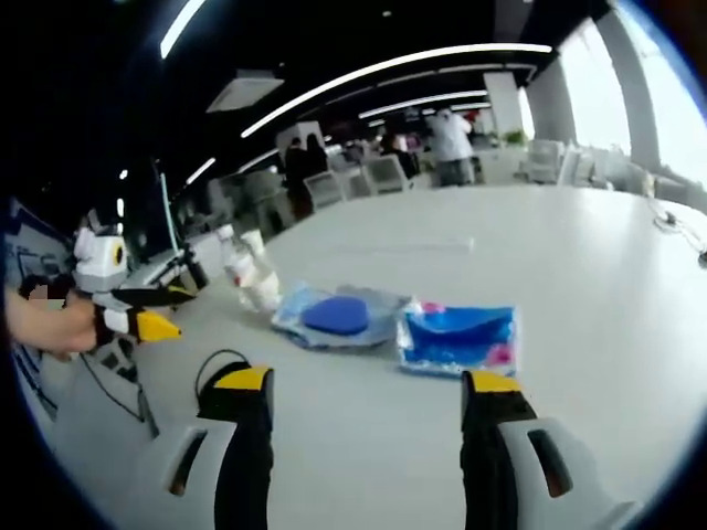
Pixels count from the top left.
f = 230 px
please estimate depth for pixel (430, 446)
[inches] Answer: 6.1 inches.
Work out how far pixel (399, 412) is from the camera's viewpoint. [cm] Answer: 19.6 centimeters.
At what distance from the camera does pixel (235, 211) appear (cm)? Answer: 426.1 centimeters.
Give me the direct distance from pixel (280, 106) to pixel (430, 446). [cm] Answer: 475.0 centimeters.
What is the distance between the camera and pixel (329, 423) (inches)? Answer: 7.8 inches.
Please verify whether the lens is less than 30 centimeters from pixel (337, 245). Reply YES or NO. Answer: NO.
